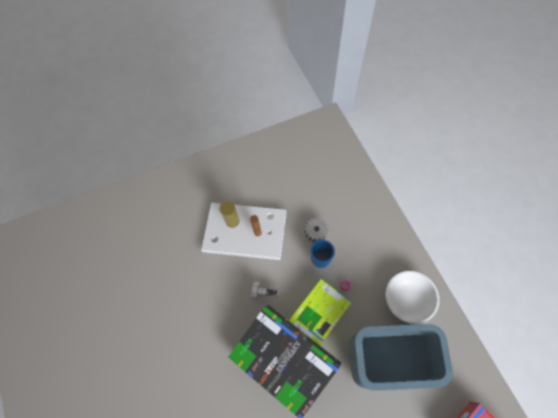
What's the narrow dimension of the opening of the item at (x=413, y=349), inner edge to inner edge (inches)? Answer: 2.5
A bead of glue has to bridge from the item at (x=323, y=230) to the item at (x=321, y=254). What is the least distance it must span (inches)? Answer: 0.3
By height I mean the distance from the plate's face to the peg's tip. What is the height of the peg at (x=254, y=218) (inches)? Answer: 2.3
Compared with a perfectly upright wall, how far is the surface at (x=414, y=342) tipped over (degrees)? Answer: 90
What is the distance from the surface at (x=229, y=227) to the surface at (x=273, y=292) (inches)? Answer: 5.4
